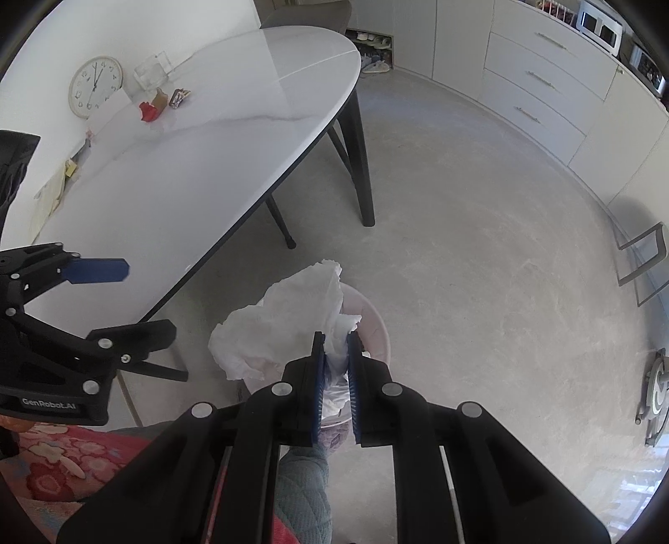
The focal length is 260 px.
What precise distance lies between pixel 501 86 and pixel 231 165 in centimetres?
184.4

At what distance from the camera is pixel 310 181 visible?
3.974ft

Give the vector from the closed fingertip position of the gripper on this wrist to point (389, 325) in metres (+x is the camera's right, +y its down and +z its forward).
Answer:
(0.204, 0.144, 0.790)

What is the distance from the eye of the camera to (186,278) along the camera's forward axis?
0.755 ft

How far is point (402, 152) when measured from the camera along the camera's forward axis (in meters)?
1.233

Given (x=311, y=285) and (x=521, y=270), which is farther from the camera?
(x=521, y=270)

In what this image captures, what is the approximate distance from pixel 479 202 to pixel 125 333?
132.6 centimetres

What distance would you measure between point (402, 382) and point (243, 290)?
2.366 ft

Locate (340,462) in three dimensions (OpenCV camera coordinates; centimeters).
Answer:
(2.4, 66.9, 75.3)

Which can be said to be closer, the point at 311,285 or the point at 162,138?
the point at 311,285

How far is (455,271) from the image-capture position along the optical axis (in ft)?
3.162

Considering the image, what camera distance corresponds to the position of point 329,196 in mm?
1163

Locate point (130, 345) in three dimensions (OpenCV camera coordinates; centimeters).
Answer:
(-10.0, 3.4, 9.4)

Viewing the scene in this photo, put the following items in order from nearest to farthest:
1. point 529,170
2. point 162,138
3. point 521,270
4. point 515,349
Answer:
point 162,138
point 515,349
point 521,270
point 529,170

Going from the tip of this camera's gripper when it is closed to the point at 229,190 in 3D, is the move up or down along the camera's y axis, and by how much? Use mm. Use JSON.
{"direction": "up", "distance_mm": 129}

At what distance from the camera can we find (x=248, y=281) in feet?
3.421

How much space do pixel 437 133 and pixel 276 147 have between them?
1403 mm

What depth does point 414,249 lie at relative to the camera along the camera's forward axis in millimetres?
1019

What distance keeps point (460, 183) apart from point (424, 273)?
0.547m

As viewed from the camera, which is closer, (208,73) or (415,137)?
(208,73)

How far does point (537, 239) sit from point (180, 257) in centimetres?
137.4

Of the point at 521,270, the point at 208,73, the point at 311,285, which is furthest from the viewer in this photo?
the point at 521,270

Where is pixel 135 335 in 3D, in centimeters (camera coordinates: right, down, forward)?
(-10.0, 3.0, 10.0)

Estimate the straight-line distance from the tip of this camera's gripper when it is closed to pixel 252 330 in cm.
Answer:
4.4

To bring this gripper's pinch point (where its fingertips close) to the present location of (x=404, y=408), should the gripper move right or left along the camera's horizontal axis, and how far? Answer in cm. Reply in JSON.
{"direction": "right", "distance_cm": 1.9}

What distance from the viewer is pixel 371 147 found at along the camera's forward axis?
127.0cm

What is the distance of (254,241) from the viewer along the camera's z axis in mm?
1111
